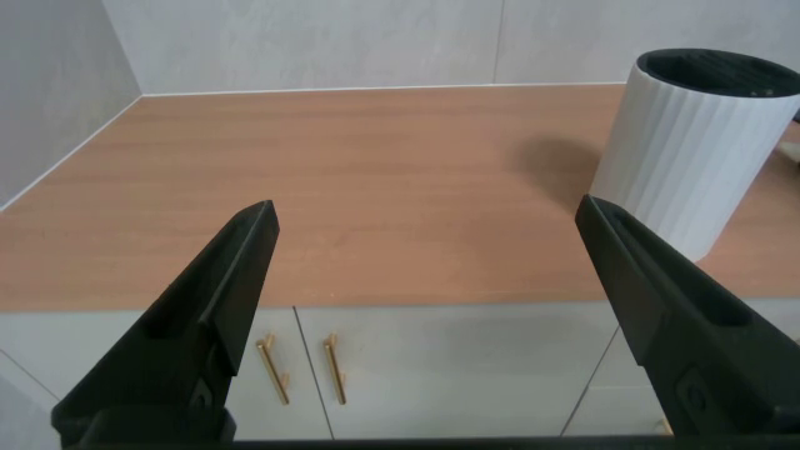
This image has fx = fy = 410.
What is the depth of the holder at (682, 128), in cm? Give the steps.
True span ≈ 14.9 cm
Edge pixels: (625, 92), (757, 174)
Apparent span = sqrt((757 - 625)^2 + (174 - 92)^2) = 155 px
Distance from the camera = focal length * true span / apparent span = 410 * 14.9 / 155 = 39.4 cm
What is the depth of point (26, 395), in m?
0.586
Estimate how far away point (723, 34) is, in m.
0.852
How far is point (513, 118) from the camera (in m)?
0.780
